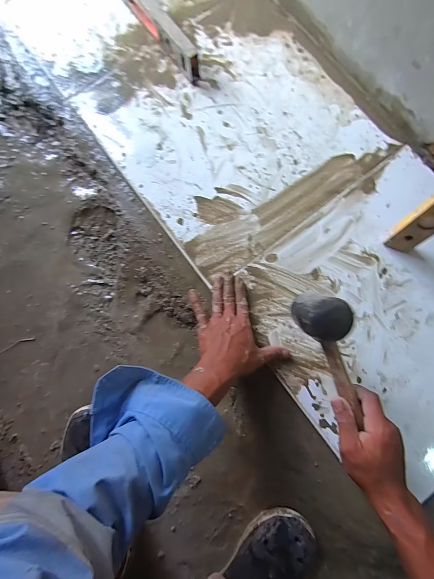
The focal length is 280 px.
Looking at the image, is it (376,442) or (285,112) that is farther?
(285,112)

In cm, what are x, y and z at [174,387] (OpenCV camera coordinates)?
(-5.5, 12.6, 36.3)

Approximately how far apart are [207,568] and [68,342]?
0.474 metres

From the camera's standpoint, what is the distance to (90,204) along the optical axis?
1.890ft

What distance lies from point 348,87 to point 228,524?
35.02 inches

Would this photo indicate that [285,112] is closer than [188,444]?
No

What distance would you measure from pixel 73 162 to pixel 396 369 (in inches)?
29.44

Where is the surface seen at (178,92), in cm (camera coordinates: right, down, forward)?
(-8.0, -40.9, 58.4)

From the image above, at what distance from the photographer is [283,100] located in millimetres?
579

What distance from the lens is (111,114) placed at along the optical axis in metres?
0.573

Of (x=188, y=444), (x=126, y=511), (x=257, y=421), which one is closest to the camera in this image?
(x=126, y=511)

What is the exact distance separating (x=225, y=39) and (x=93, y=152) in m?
0.372

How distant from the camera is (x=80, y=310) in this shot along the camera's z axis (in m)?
0.558

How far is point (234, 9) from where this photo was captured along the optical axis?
0.606m

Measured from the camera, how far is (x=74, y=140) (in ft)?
1.903

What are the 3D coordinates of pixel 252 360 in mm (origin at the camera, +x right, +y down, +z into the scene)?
(56, 111, 442)

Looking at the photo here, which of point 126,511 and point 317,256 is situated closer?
point 126,511

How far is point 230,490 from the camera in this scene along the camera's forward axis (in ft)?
1.674

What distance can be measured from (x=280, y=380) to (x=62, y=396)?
0.410m

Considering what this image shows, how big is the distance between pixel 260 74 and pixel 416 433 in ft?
2.461

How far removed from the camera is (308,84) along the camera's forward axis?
581mm

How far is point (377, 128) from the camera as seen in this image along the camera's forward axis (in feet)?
1.884

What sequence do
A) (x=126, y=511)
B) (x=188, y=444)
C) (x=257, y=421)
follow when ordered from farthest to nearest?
(x=257, y=421)
(x=188, y=444)
(x=126, y=511)
